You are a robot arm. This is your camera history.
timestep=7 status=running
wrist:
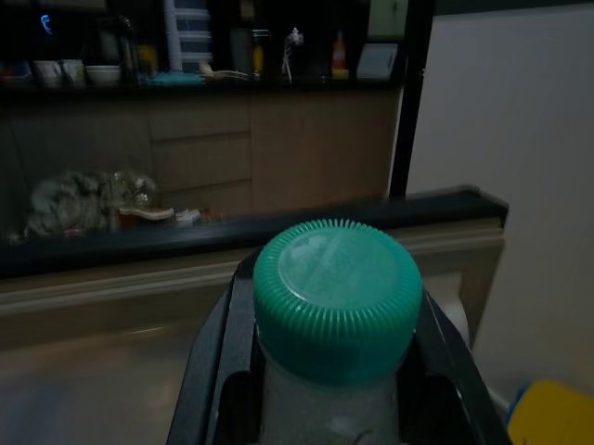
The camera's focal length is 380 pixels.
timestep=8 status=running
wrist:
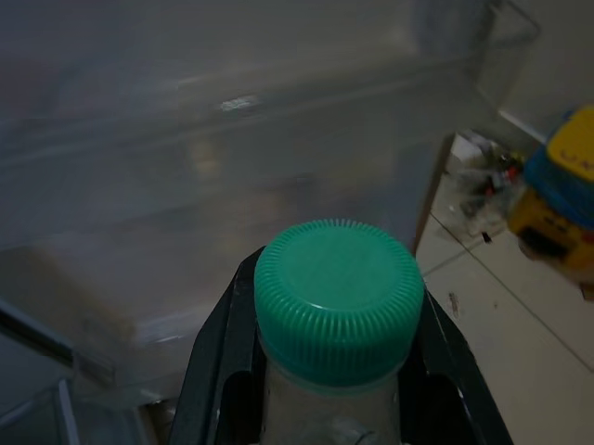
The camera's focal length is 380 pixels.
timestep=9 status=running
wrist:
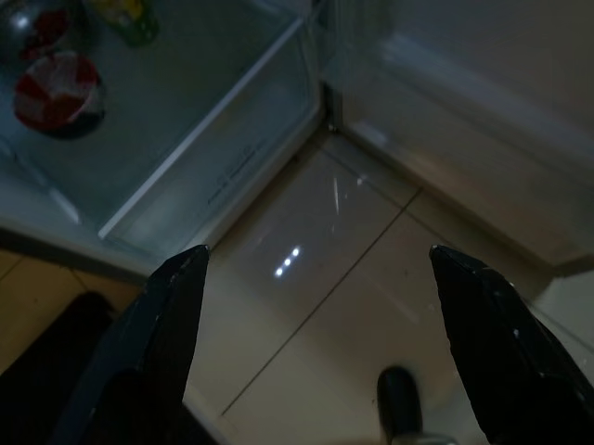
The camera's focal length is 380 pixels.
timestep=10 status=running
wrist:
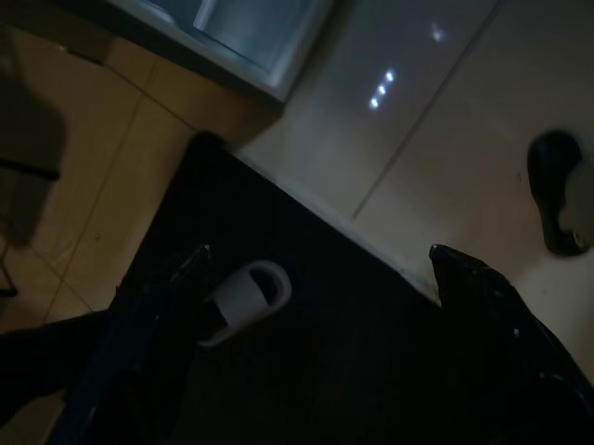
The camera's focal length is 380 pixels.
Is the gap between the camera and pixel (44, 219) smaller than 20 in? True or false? false
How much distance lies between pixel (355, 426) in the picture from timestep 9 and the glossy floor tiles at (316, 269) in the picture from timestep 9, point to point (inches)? 11.9 in
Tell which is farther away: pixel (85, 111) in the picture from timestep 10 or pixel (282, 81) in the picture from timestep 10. pixel (85, 111) in the picture from timestep 10
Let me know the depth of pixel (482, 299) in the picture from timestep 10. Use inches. 3.2 in
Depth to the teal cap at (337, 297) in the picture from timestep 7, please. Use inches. 2.4 in
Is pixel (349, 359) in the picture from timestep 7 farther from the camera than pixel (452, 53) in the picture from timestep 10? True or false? false
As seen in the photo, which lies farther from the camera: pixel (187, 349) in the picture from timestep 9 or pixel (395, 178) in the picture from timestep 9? pixel (395, 178) in the picture from timestep 9
